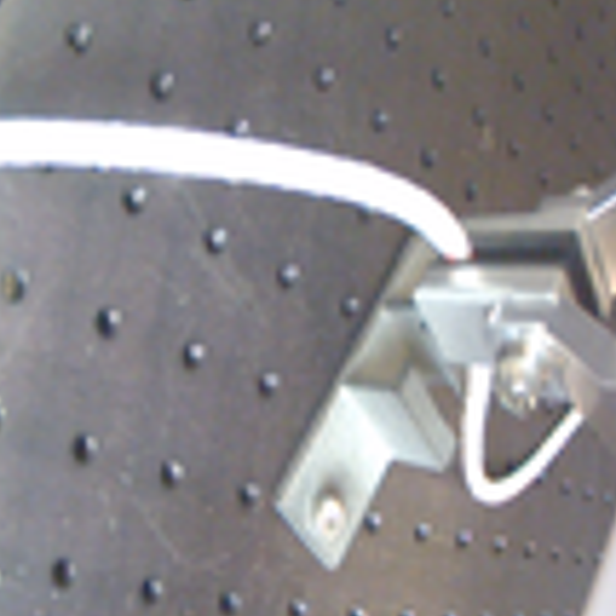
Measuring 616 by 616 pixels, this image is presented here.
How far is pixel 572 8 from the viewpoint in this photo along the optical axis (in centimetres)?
28.0

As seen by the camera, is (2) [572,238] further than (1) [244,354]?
No

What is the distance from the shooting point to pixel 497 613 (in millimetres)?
238

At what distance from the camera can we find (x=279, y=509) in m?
0.17

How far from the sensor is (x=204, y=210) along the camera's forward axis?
0.531 feet

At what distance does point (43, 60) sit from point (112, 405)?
0.07 metres

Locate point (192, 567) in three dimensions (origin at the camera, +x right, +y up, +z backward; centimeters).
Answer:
(-3.1, -5.3, -15.9)

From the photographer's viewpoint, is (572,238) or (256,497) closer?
(572,238)

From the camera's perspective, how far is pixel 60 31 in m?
0.14

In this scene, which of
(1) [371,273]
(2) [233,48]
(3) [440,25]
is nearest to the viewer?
(2) [233,48]

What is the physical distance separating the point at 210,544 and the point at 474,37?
0.571ft

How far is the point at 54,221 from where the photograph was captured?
138 millimetres

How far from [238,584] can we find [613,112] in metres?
0.27

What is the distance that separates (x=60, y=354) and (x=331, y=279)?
0.08m

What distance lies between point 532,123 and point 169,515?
195 millimetres

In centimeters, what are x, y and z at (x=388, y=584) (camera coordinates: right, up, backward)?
(2.7, -7.1, -20.1)

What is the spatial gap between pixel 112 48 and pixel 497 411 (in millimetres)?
174

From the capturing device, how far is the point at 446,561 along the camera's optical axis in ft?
0.71

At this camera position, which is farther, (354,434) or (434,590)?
(434,590)

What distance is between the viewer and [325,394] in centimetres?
18.5

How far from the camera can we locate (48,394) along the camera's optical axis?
13.7 centimetres

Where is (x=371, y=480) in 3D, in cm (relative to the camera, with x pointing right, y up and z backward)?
(2.0, -4.1, -19.1)

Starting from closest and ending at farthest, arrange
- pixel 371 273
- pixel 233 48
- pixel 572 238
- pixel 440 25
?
1. pixel 572 238
2. pixel 233 48
3. pixel 371 273
4. pixel 440 25
